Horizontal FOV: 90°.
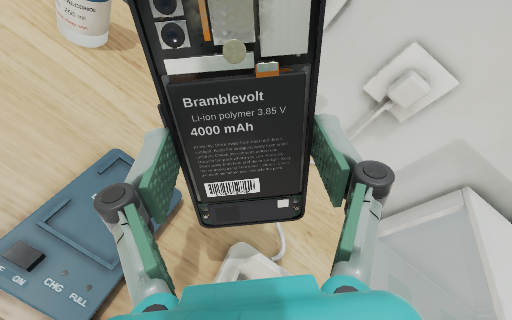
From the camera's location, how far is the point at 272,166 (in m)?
0.147

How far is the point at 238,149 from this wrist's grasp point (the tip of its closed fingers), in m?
0.004

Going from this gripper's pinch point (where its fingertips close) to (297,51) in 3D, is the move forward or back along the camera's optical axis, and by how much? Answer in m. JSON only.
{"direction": "back", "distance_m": 0.027}

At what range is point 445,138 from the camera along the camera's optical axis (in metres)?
0.389

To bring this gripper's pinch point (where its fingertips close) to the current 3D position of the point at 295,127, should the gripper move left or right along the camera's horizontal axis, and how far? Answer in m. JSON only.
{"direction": "right", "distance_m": 0.026}

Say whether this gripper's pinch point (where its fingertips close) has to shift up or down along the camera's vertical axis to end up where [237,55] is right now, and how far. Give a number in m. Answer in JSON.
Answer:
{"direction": "up", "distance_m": 0.038}

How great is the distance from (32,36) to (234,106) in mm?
355

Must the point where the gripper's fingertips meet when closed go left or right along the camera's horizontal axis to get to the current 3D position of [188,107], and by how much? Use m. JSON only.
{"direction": "left", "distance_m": 0.026}

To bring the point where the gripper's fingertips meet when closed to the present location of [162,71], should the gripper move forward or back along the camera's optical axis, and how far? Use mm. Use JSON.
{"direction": "back", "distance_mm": 23}

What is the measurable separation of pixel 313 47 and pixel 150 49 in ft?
0.225

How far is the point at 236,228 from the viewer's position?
1.072 feet

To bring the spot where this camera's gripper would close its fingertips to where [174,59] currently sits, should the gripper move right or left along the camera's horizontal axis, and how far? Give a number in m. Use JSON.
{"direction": "left", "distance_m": 0.028}

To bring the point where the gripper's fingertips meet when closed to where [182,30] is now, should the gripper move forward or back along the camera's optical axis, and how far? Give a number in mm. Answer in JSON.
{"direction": "back", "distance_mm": 36}

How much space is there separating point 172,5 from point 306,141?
8.9 centimetres

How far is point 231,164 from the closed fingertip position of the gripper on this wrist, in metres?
0.014

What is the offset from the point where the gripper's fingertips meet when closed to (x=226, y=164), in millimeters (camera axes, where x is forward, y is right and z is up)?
(8, -10, -9)

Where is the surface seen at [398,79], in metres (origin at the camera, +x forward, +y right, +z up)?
(0.352, 0.196, 0.111)

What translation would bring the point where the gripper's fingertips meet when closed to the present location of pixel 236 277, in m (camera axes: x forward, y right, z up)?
(0.124, -0.014, -0.125)

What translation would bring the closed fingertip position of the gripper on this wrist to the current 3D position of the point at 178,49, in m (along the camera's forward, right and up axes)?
(-0.029, -0.026, 0.040)

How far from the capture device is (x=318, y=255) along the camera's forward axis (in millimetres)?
372
